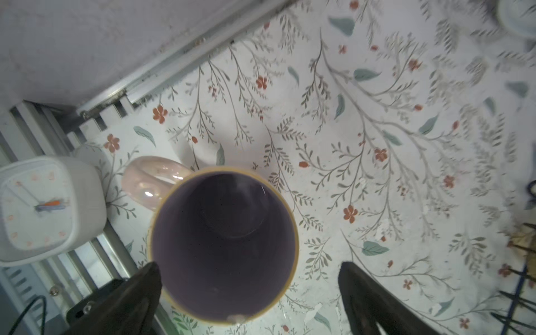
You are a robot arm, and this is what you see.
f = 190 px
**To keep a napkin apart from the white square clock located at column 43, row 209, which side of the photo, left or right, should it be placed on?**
right

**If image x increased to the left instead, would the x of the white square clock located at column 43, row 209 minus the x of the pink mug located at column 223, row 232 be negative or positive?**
positive

